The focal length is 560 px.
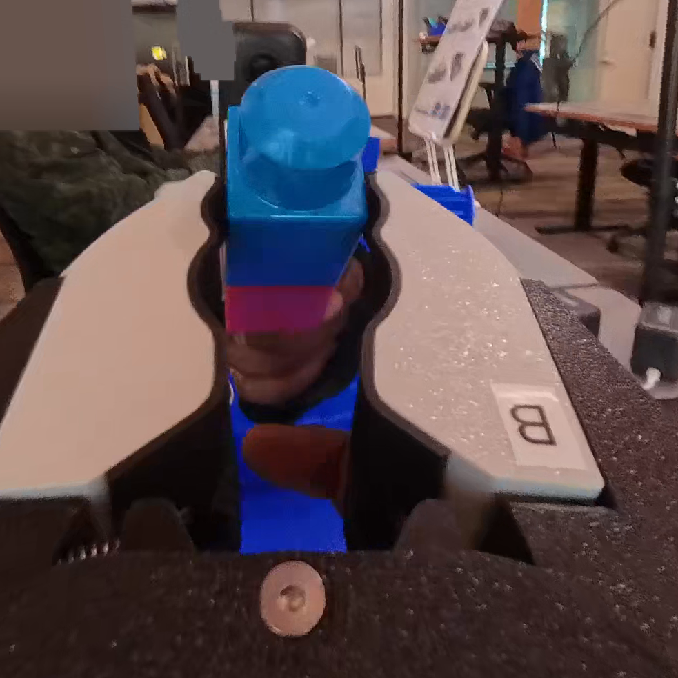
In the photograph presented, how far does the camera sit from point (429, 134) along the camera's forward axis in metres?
1.221

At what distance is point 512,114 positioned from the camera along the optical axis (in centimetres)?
430.2

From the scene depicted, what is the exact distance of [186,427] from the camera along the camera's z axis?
0.072m

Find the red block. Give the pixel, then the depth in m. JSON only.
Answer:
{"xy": [278, 308], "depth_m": 0.148}

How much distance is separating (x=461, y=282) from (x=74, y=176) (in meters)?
1.042

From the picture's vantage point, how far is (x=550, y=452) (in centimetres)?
7.4

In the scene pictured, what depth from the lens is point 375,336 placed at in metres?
0.085

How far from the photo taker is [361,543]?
21.9cm

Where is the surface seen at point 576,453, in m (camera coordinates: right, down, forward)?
(0.028, 0.013, 0.074)

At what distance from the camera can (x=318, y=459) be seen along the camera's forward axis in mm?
162

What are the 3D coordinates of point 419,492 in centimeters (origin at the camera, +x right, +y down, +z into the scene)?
(1.0, 1.8, 7.7)

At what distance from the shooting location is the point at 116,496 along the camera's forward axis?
68mm

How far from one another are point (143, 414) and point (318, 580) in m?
0.030

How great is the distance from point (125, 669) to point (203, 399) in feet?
0.098
